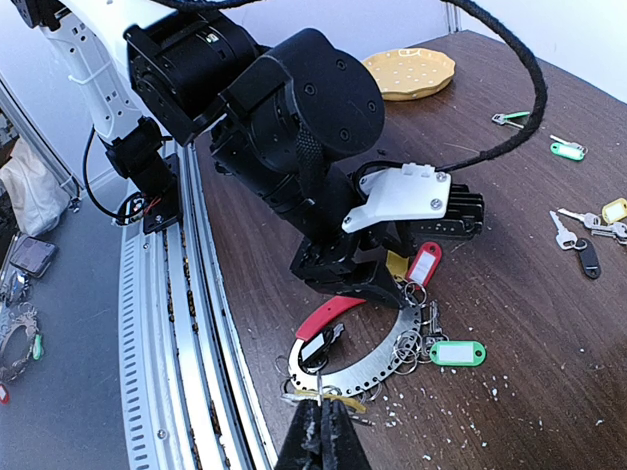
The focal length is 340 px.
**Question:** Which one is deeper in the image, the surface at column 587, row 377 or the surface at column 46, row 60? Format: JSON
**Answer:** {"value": "surface at column 46, row 60"}

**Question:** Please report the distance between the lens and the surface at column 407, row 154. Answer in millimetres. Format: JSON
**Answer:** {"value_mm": 434}

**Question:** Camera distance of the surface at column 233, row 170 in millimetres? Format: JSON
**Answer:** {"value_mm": 221}

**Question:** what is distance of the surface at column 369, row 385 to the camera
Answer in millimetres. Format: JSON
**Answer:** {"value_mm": 265}

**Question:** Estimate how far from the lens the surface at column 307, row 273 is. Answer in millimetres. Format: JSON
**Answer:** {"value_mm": 260}

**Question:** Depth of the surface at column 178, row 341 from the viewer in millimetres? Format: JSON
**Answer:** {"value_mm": 344}

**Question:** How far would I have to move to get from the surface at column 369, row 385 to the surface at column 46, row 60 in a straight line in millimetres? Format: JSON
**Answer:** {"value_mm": 772}

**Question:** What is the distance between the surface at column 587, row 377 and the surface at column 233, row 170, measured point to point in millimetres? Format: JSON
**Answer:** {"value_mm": 329}

